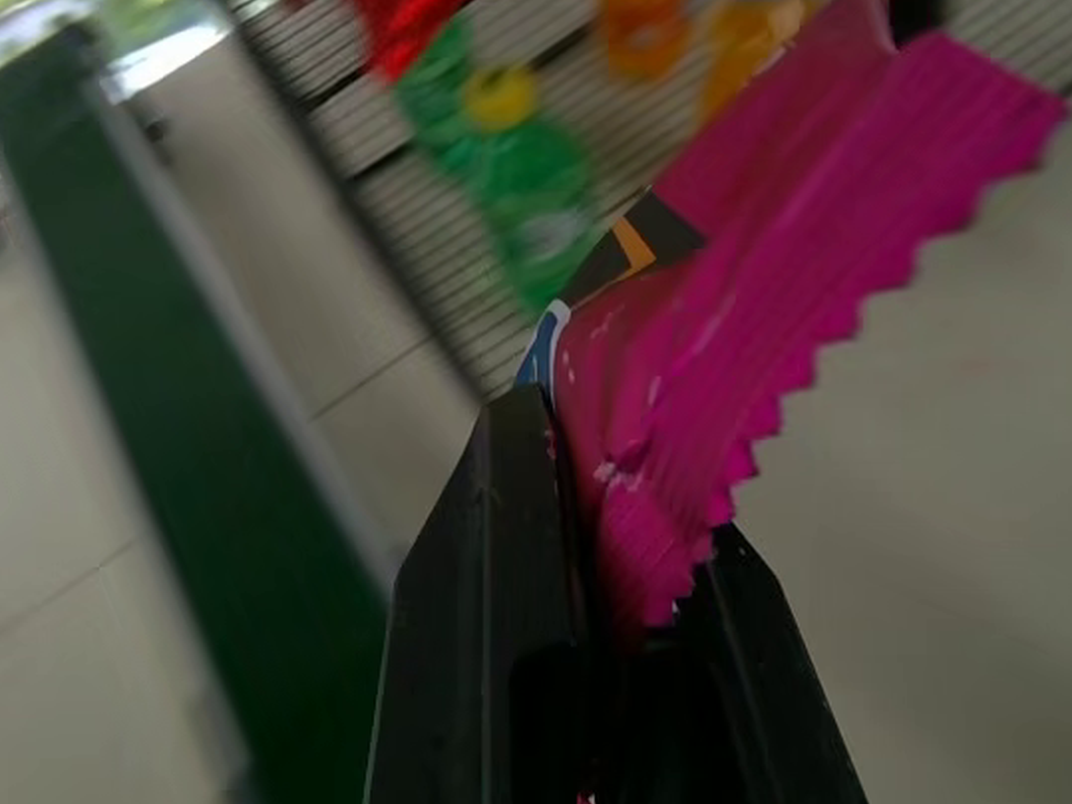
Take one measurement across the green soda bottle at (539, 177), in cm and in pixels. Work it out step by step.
Real size ≈ 5.7 cm
Edges: (477, 207), (585, 157)
Size in pixels = √((585 − 477)² + (207 − 157)²) = 119 px
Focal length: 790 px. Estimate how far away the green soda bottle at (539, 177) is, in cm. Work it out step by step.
Depth = focal length × real size / size in pixels = 790 × 5.7 / 119 = 37.8 cm
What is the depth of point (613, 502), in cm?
6.5
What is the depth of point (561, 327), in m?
0.086
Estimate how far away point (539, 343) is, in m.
0.092
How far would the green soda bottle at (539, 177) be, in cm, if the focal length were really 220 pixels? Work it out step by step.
Depth = focal length × real size / size in pixels = 220 × 5.7 / 119 = 10.5 cm
